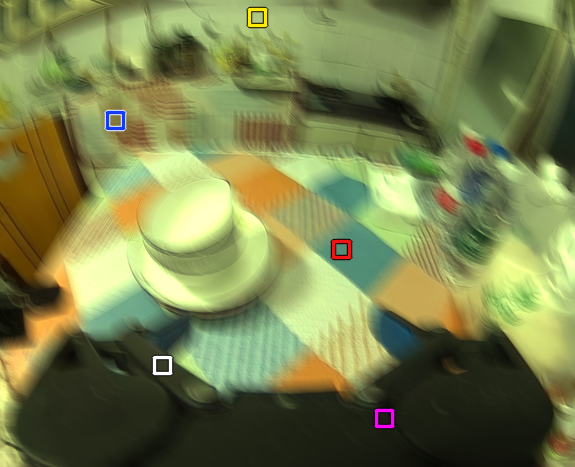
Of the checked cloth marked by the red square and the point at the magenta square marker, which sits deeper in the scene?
checked cloth marked by the red square

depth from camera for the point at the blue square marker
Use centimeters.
127.2

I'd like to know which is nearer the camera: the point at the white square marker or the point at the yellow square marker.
point at the white square marker

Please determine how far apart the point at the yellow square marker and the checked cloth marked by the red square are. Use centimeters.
158.4

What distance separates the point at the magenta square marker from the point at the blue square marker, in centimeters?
172.1

